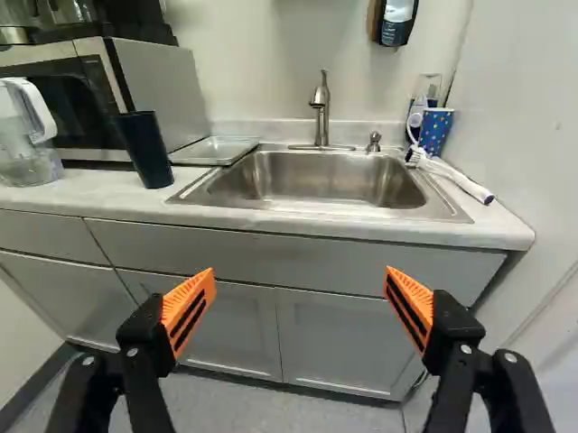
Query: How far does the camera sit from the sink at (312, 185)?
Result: 0.862 m
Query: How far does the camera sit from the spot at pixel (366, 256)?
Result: 0.443 m
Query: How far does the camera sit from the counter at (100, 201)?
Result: 0.494 m
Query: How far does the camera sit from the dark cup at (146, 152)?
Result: 0.492 m
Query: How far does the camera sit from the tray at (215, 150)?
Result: 0.846 m
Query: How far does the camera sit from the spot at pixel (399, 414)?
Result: 0.809 m
